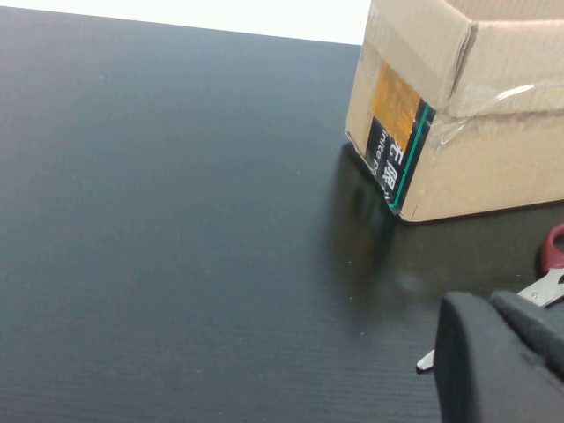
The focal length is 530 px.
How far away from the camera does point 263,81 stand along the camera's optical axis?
479mm

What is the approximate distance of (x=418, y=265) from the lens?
1.046ft

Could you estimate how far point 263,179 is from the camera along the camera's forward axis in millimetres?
367

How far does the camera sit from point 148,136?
1.279ft

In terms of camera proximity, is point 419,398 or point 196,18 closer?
point 419,398

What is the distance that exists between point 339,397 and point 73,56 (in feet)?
1.250

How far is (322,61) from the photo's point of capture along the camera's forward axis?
525mm

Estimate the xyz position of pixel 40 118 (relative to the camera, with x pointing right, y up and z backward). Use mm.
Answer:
(-173, 76, -391)

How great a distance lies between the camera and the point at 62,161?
355mm

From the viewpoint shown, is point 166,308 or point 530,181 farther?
point 530,181

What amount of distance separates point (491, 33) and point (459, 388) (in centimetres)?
22.8

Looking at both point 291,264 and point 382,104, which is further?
point 382,104

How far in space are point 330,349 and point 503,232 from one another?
0.159 metres

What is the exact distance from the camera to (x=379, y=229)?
0.340m

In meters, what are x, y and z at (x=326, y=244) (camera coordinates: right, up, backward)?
(0.029, -0.013, -0.324)

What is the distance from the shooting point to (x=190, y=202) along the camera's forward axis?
13.34 inches

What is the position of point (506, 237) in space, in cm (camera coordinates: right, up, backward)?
(14.7, -0.9, -34.8)

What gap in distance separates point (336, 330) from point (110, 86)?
28.8cm

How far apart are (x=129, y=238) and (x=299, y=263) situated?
0.324 feet

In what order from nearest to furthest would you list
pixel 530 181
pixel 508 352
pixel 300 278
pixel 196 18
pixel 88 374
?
pixel 508 352 → pixel 88 374 → pixel 300 278 → pixel 530 181 → pixel 196 18

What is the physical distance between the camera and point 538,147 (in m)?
0.328

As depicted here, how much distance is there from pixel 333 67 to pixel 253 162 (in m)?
0.188

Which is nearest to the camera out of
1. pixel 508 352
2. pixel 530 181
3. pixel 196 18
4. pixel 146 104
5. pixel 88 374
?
pixel 508 352
